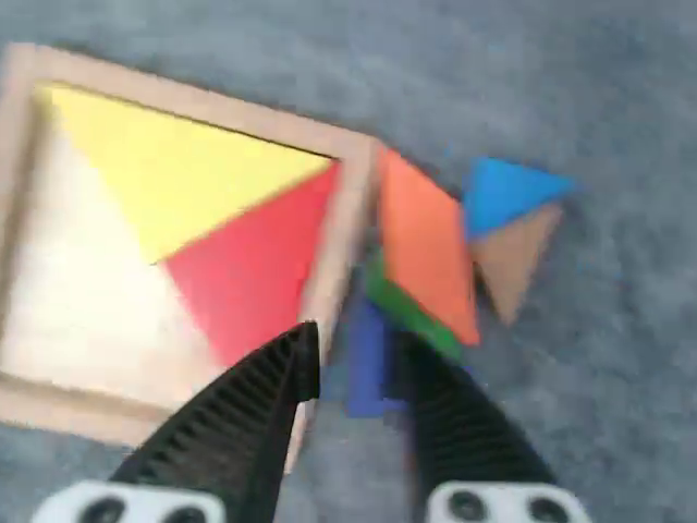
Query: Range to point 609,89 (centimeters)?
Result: about 17.6 cm
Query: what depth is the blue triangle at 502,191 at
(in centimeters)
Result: about 17.1 cm
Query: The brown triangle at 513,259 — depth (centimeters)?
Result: about 17.2 cm
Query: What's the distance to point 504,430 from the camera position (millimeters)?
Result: about 91 mm
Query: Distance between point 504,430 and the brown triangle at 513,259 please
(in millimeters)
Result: about 92 mm
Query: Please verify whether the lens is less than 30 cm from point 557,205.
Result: yes
